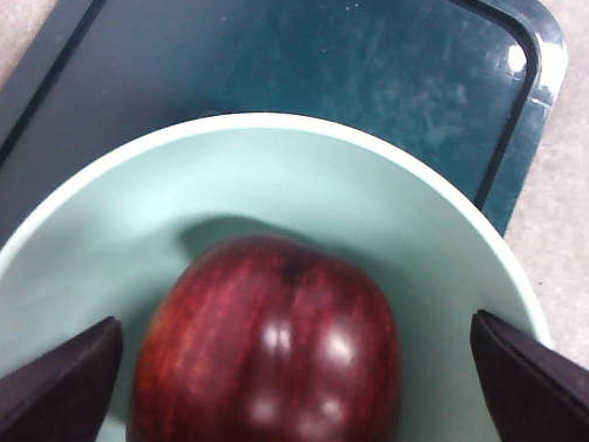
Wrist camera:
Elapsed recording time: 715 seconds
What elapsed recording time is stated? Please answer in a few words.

715 seconds

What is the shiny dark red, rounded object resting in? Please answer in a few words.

In a pale green bowl

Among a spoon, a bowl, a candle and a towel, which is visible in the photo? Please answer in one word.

Bowl

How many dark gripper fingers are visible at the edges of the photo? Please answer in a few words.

Two gripper fingers

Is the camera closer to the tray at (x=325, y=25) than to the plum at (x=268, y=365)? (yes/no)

No.

